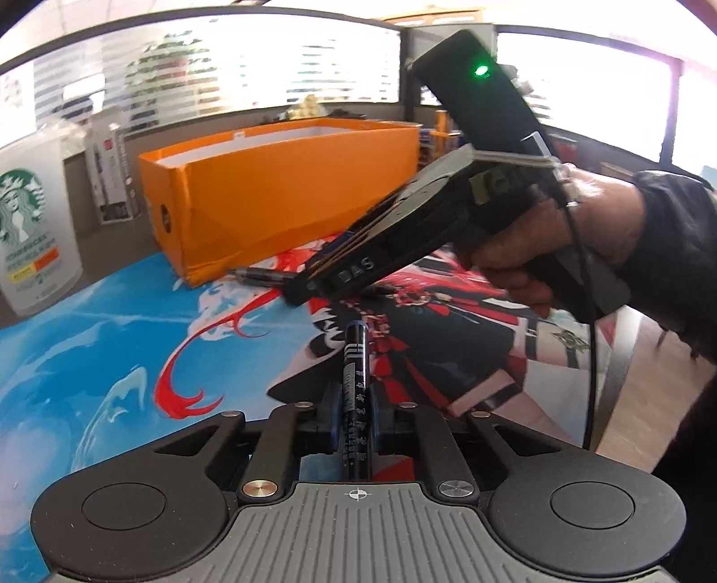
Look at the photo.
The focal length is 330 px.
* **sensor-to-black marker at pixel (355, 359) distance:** 14 centimeters
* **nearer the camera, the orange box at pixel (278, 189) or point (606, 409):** point (606, 409)
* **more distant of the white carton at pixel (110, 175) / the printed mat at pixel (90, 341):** the white carton
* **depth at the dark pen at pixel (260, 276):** 26 centimeters
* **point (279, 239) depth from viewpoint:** 29 centimeters
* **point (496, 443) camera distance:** 8 centimeters
